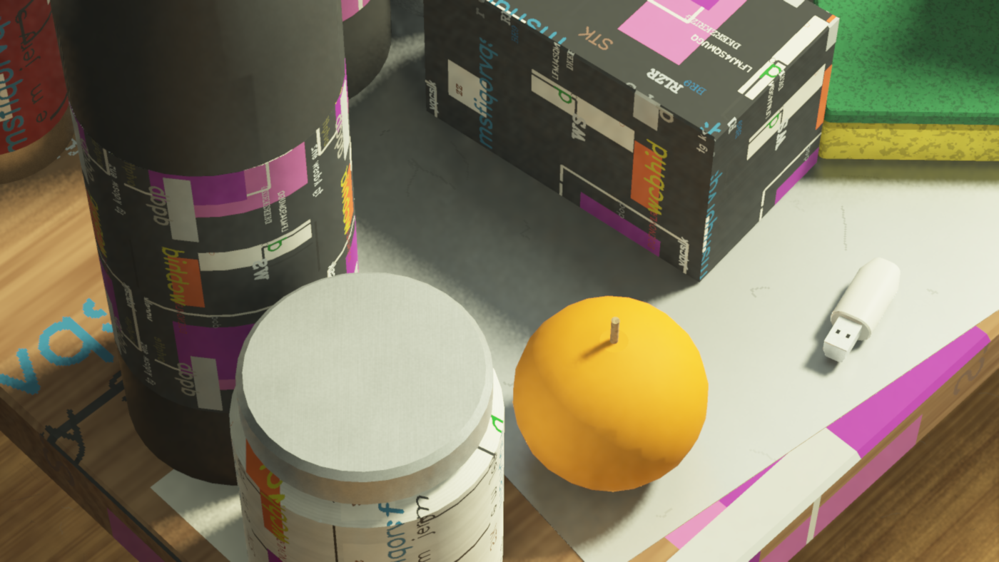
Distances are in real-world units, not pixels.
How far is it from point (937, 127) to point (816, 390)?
0.11 metres

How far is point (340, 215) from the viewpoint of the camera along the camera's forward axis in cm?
73.3

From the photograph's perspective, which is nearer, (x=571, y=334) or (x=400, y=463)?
(x=400, y=463)

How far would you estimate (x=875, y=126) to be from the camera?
2.848 feet

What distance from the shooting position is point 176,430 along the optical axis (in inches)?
30.92

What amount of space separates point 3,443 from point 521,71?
3.669ft

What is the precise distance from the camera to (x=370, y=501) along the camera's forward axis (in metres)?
0.69

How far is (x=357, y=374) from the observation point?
70.2cm

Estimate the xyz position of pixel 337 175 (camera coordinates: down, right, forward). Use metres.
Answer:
(-0.029, -0.045, 0.720)

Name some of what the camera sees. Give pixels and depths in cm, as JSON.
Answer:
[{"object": "jar", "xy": [368, 427], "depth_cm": 69.2}, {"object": "box", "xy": [641, 106], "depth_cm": 80.7}]

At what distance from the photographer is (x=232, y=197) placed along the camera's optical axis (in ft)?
2.27

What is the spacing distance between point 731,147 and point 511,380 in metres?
0.10

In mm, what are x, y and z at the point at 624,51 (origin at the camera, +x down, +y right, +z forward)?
(-72, 39, 814)

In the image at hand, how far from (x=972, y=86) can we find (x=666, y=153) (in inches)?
4.81

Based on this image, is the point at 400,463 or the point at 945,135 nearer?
the point at 400,463

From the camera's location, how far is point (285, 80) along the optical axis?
26.26 inches

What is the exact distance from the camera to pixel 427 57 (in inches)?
34.32
